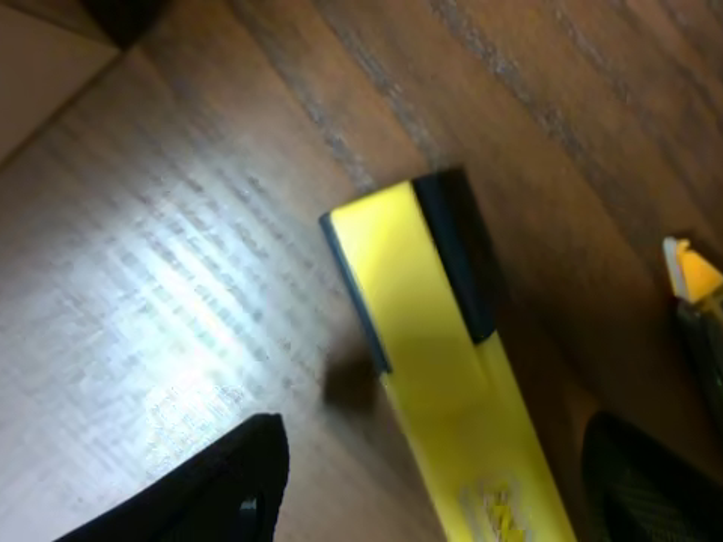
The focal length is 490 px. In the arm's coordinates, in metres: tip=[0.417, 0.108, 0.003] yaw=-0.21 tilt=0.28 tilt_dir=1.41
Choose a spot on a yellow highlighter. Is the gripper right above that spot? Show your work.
Yellow highlighter: at (436, 362)
Spot straight below the gripper: (429, 448)
Gap right in the image ~ 0.001 m
Gap up in the image ~ 0.018 m
Image right, in the arm's axes = (cos(yaw), sin(yaw)) = (cos(-0.21), sin(-0.21)) = (0.978, -0.208)
Image up, in the arm's axes = (-sin(yaw), cos(yaw)) = (0.208, 0.978)
Move = gap right * image right + gap up * image up = 0.001 * (0.978, -0.208) + 0.018 * (0.208, 0.978) = (0.005, 0.017) m
Goal = tip + move = (0.417, 0.108) + (0.005, 0.017) = (0.422, 0.125) m
Distance to move = sqrt(0.005**2 + 0.017**2) = 0.018 m
Lined up (within 0.02 m)? 0.018 < 0.02, so yes
